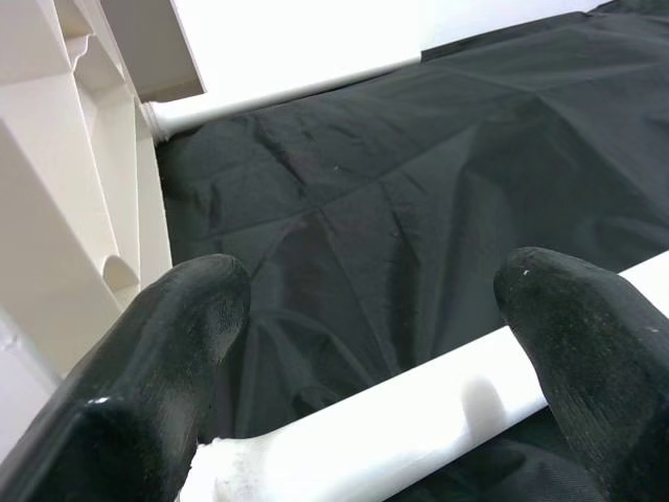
Estimate how far from the lens point x=557, y=96 is. Answer in m. Digits only.
Answer: 0.383
Roughly how far is the leg at x=417, y=419 from point x=195, y=243 in the actual scene, in m? Digits only.
Answer: 0.213
How much farther away does point x=266, y=45 sit than point x=255, y=392, in m? Digits only.
Answer: 0.305
Identify whichever of the leg at x=417, y=419 and point x=246, y=41 lies farther from the camera.
Answer: point x=246, y=41
Need depth of point x=195, y=243 from the camera. Answer in m. Digits only.
Answer: 0.296
